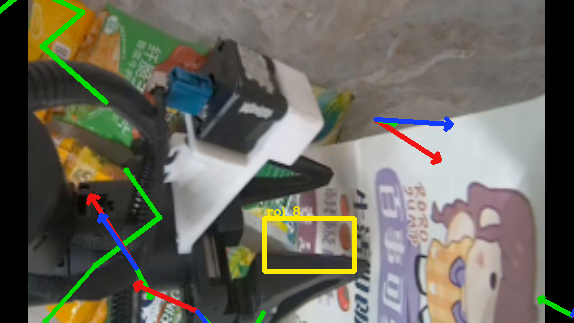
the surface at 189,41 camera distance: 455 millimetres.
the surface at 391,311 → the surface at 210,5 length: 354 millimetres.
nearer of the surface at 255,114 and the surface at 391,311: The surface at 255,114.
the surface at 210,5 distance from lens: 473 millimetres.
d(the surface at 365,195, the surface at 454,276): 86 millimetres.
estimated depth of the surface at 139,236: 209 millimetres.
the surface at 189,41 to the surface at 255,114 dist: 306 millimetres.
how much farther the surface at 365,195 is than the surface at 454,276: 80 millimetres.
